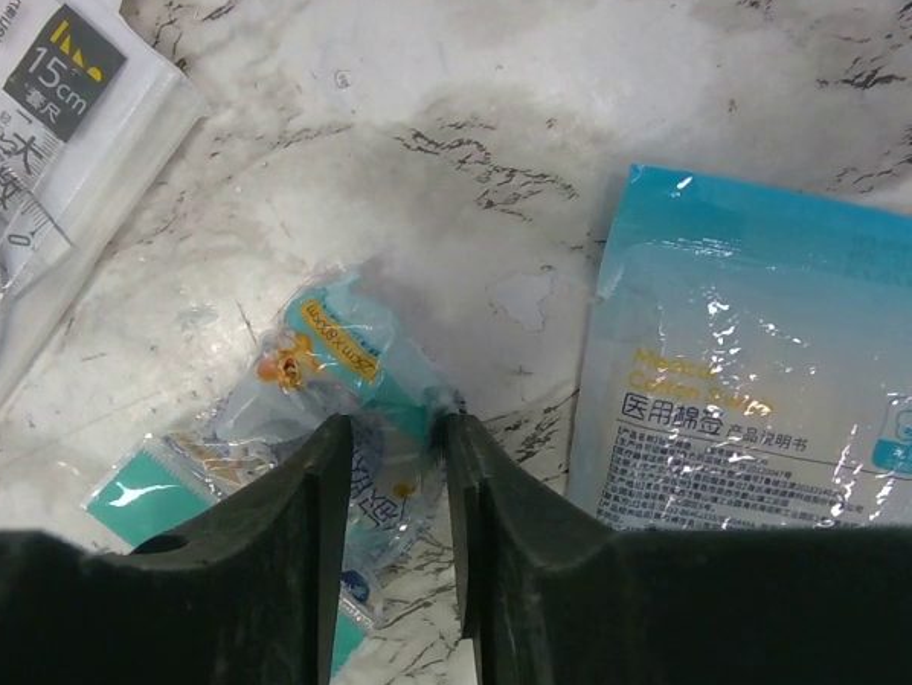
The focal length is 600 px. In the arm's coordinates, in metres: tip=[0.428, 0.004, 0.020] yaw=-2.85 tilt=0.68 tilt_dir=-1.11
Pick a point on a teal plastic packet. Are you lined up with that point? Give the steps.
Teal plastic packet: at (316, 340)
Spot straight below the gripper: (399, 424)
Gap right in the image ≈ -0.017 m
Gap up in the image ≈ 0.022 m
Image right, in the arm's axes = (cos(yaw), sin(yaw)) = (cos(-2.85), sin(-2.85)) = (-0.958, -0.287)
Image up, in the arm's axes = (-sin(yaw), cos(yaw)) = (0.287, -0.958)
Move = gap right × image right + gap up × image up = -0.017 × (-0.958, -0.287) + 0.022 × (0.287, -0.958) = (0.023, -0.016) m
New position = tip + move = (0.428, 0.004) + (0.023, -0.016) = (0.451, -0.012) m
Length of the move = √(0.023² + (-0.016)²) = 0.028 m
Lined up (within 0.02 m)? 0.028 ≥ 0.02, so no
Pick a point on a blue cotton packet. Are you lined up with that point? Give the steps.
Blue cotton packet: at (760, 362)
Spot straight below the gripper: (399, 424)
Gap right in the image ≈ 0.083 m
Gap up in the image ≈ 0.018 m
Image right, in the arm's axes = (cos(yaw), sin(yaw)) = (cos(-2.85), sin(-2.85)) = (-0.958, -0.287)
Image up, in the arm's axes = (-sin(yaw), cos(yaw)) = (0.287, -0.958)
Move = gap right × image right + gap up × image up = 0.083 × (-0.958, -0.287) + 0.018 × (0.287, -0.958) = (-0.074, -0.041) m
New position = tip + move = (0.428, 0.004) + (-0.074, -0.041) = (0.354, -0.037) m
Length of the move = √((-0.074)² + (-0.041)²) = 0.085 m
Lined up (within 0.02 m)? 0.085 ≥ 0.02, so no
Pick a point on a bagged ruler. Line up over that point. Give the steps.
Bagged ruler: at (25, 144)
Spot straight below the gripper: (399, 424)
Gap right in the image ≈ -0.090 m
Gap up in the image ≈ 0.068 m
Image right, in the arm's axes = (cos(yaw), sin(yaw)) = (cos(-2.85), sin(-2.85)) = (-0.958, -0.287)
Image up, in the arm's axes = (-sin(yaw), cos(yaw)) = (0.287, -0.958)
Move = gap right × image right + gap up × image up = -0.090 × (-0.958, -0.287) + 0.068 × (0.287, -0.958) = (0.106, -0.039) m
New position = tip + move = (0.428, 0.004) + (0.106, -0.039) = (0.534, -0.035) m
Length of the move = √(0.106² + (-0.039)²) = 0.113 m
Lined up before moving (within 0.02 m)? 0.113 ≥ 0.02, so no
